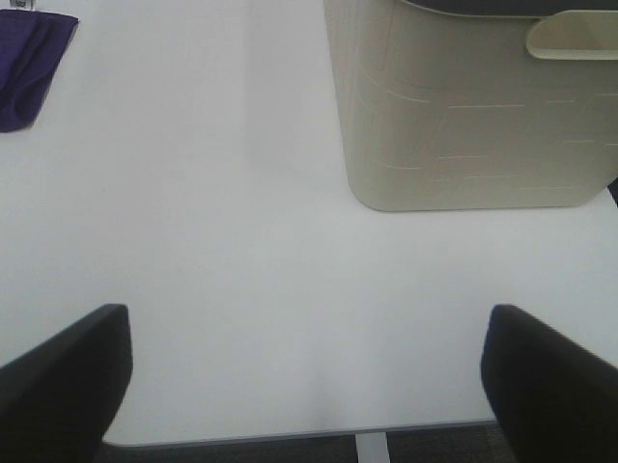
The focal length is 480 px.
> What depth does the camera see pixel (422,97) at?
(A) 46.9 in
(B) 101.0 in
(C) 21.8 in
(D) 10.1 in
D
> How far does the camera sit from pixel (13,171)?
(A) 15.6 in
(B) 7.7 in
A
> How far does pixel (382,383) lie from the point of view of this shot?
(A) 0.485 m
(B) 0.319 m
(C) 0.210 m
B
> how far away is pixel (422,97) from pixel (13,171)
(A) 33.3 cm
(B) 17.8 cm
A
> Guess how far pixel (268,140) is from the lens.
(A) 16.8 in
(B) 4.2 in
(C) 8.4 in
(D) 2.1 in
A
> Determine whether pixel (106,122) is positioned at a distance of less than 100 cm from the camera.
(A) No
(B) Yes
B
